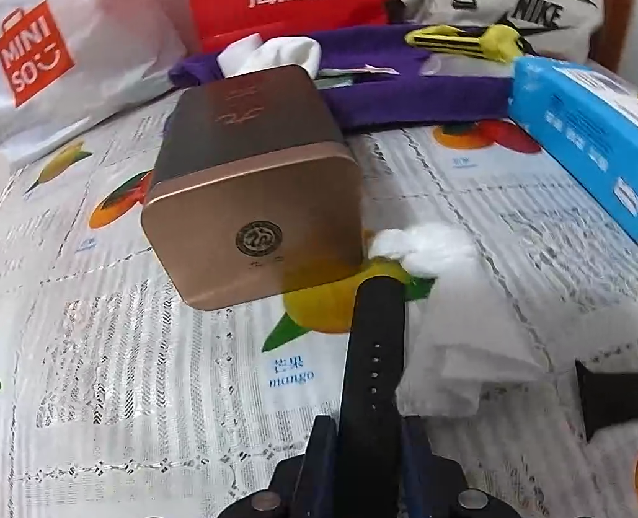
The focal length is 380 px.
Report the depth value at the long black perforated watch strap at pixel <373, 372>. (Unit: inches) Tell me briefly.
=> Estimated at 5.0 in.
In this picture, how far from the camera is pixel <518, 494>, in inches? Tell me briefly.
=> Around 3.7 in.
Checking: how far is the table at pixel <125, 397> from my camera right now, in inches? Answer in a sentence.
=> The table at pixel <125, 397> sits about 5.4 in away.
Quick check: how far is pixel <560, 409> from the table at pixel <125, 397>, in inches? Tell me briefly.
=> Close to 6.8 in.
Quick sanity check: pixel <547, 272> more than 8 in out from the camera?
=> Nope
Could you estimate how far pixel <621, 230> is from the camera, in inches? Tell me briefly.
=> 7.0 in.
